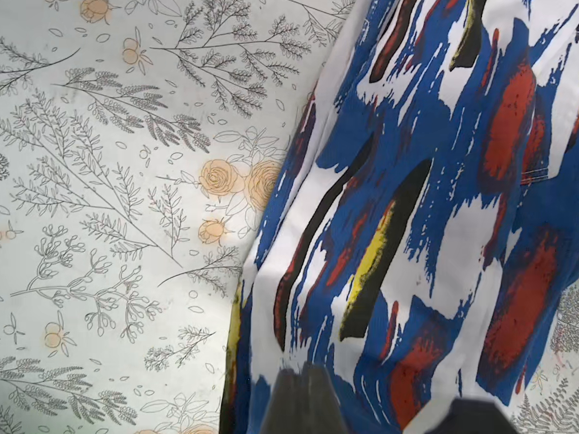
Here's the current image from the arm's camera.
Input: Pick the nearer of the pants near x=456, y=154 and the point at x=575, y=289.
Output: the pants near x=456, y=154
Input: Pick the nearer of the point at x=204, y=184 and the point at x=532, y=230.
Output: the point at x=204, y=184
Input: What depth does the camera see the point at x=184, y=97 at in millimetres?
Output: 248 millimetres
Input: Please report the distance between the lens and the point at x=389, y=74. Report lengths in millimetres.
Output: 257 millimetres
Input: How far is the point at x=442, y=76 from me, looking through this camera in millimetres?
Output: 261 millimetres
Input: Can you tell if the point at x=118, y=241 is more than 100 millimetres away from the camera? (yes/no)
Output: yes
